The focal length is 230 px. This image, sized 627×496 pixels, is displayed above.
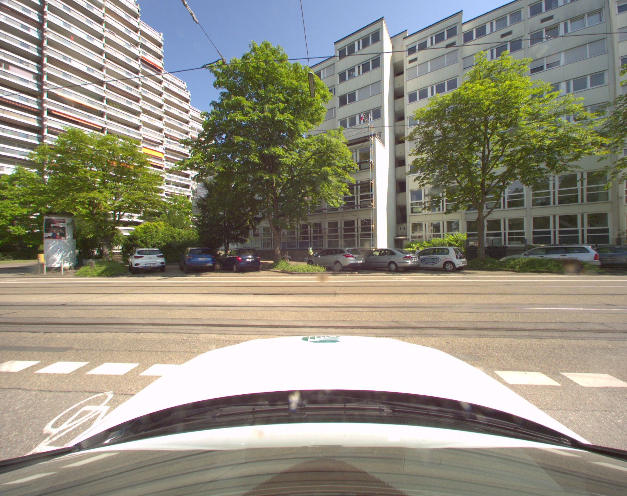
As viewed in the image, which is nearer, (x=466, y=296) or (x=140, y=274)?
(x=466, y=296)

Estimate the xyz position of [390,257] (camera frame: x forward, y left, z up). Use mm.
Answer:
(14086, -4375, -613)

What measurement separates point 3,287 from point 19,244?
3202cm

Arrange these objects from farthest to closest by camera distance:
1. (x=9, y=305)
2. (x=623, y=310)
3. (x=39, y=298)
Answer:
(x=39, y=298) > (x=9, y=305) > (x=623, y=310)

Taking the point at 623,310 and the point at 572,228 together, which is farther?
the point at 572,228

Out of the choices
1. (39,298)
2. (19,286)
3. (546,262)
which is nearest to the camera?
(39,298)

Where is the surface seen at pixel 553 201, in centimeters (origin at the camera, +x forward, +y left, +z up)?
(2214, -2227, 422)

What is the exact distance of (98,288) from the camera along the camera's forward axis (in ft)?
30.9

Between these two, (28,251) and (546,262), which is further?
(28,251)

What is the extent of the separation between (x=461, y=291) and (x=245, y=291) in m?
7.02

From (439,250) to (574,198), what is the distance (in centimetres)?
1871

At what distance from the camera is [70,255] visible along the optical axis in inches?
679

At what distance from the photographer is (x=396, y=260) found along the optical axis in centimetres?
1380

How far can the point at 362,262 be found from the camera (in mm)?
14231

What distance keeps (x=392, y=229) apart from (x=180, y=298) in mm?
24147

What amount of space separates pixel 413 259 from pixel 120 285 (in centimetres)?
1451

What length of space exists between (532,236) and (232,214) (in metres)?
28.4

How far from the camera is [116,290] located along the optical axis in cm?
871

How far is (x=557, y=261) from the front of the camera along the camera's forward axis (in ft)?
40.6

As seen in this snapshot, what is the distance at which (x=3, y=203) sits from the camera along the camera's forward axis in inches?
1099

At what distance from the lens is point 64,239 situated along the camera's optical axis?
55.7ft

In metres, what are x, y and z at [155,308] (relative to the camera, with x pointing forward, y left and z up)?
(5.70, 3.95, -1.48)

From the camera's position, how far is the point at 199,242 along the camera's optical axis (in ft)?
68.0
